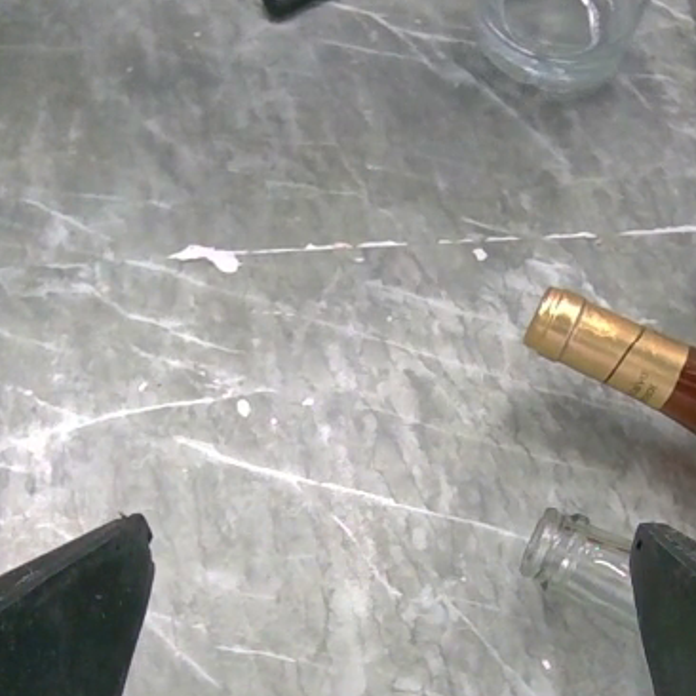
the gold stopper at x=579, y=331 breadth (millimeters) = 27
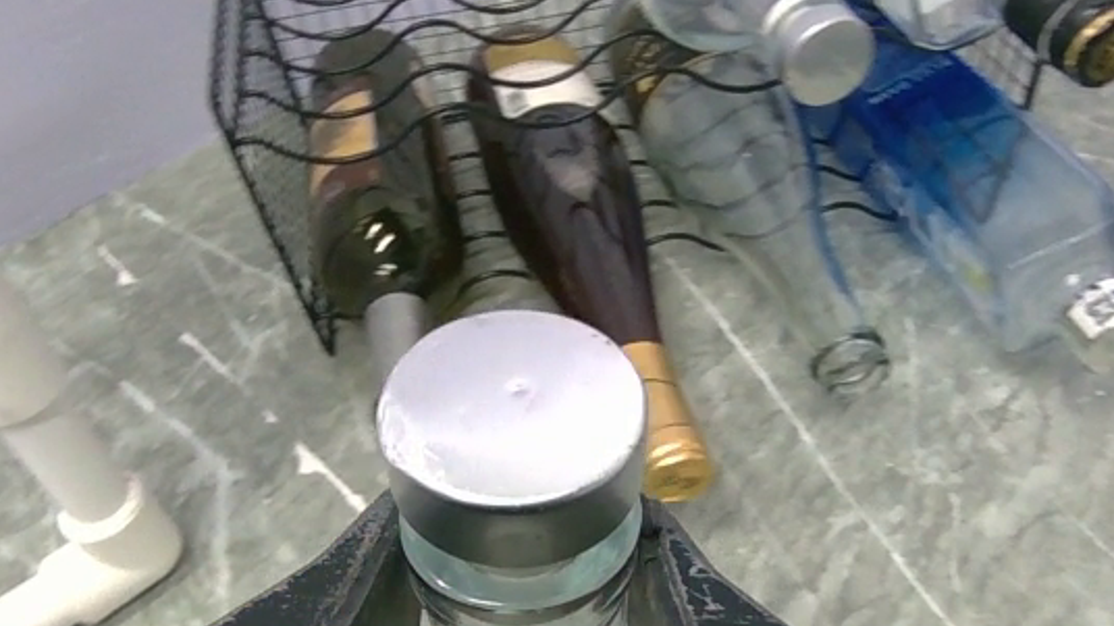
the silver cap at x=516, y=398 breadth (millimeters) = 31
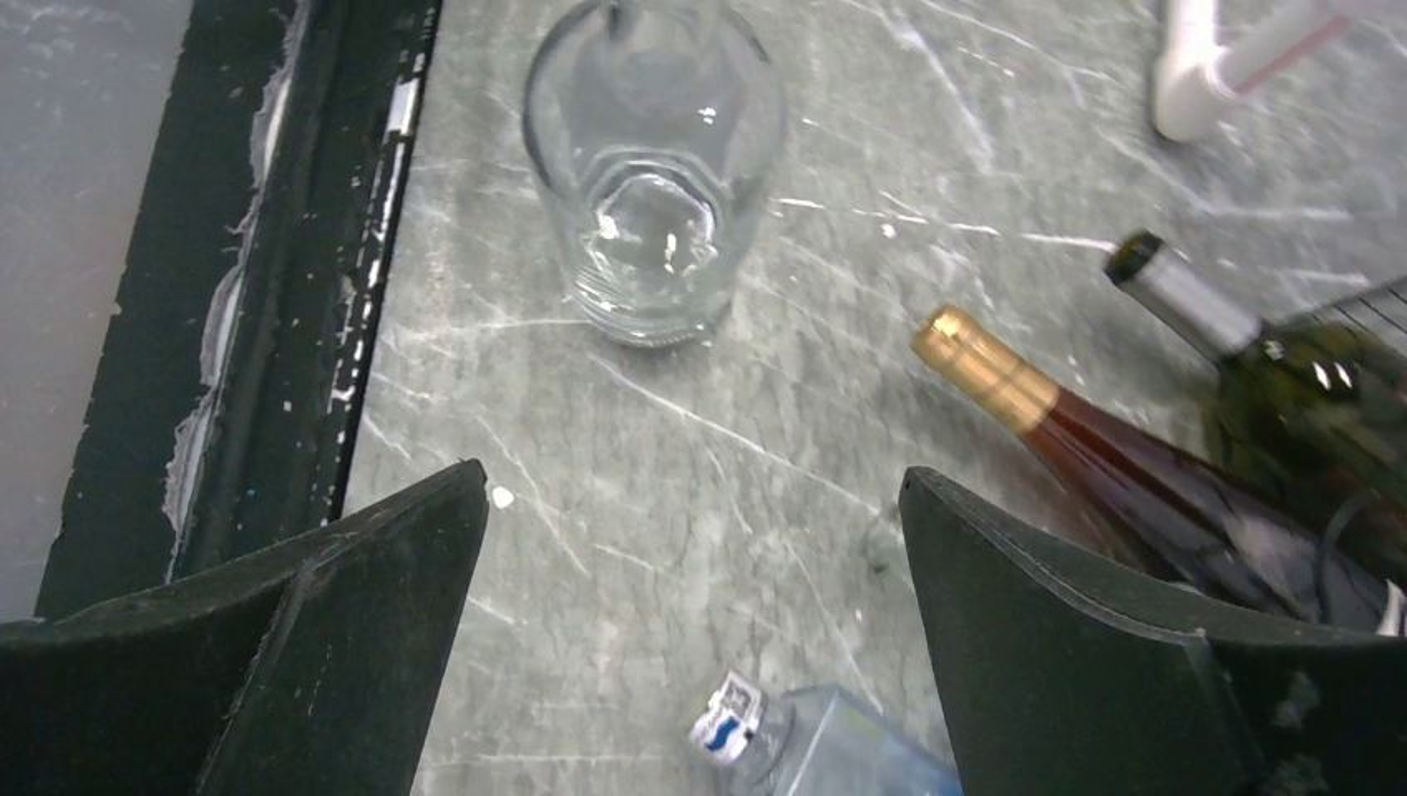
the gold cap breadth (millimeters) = 26
